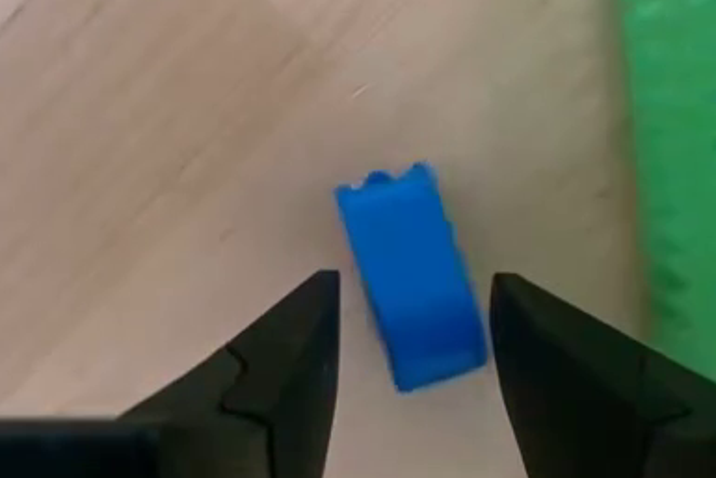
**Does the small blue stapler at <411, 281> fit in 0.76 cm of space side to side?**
no

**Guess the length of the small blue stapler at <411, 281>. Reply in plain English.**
Estimated 4.0 cm.

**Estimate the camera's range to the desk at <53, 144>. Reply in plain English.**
About 10.8 cm.

